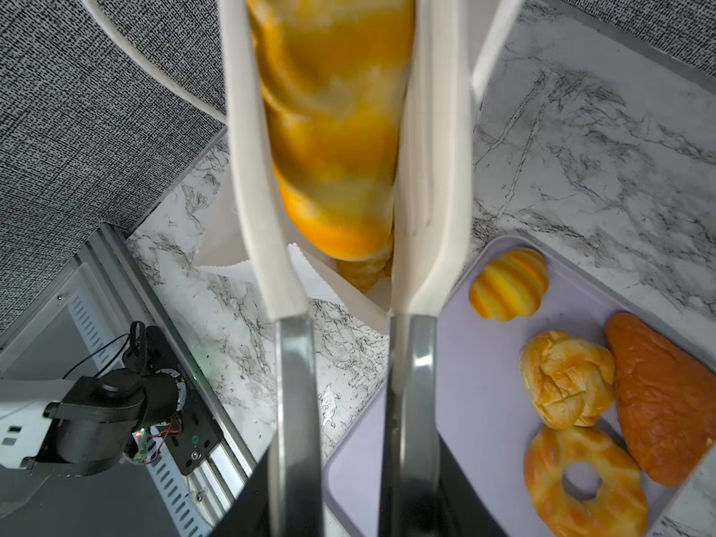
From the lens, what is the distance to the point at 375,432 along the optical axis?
370 millimetres

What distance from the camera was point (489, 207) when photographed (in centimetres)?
38.6

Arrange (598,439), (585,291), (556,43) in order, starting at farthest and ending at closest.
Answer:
(556,43) → (585,291) → (598,439)

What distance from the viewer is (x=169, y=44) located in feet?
1.423

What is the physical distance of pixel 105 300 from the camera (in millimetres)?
506

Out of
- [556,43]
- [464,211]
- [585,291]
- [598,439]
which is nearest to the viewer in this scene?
[464,211]

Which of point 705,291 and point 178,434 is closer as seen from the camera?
point 705,291

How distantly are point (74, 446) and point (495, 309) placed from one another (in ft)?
1.471

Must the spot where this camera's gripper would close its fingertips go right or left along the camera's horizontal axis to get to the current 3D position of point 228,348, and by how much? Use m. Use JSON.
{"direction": "left", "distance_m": 0.186}

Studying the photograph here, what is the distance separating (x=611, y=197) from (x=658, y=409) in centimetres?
21.6

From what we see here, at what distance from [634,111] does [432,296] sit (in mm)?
479

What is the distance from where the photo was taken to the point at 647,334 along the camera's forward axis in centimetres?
29.9

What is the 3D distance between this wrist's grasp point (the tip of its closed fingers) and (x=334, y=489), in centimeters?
34.1

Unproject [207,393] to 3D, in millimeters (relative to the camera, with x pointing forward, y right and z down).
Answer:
(430, -212, 163)

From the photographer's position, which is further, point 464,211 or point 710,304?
point 710,304

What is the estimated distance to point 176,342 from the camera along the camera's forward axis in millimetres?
456

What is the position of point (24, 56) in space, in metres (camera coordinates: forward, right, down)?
(0.347, -0.392, -0.234)

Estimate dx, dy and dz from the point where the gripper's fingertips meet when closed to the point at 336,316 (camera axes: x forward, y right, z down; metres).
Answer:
(0.314, -0.029, 0.012)

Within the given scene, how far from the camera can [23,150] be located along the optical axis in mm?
402

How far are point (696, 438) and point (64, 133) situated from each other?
0.804 metres

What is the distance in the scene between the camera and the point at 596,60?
384mm

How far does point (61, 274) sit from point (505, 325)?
728mm

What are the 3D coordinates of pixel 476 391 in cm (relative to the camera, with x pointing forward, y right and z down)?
(35.0, 13.6, 13.3)

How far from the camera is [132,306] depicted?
0.490 m

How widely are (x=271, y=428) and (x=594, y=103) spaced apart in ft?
1.890

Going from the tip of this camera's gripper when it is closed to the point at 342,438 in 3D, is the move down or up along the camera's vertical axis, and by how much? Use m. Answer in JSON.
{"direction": "down", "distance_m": 0.146}

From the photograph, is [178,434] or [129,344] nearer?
[178,434]
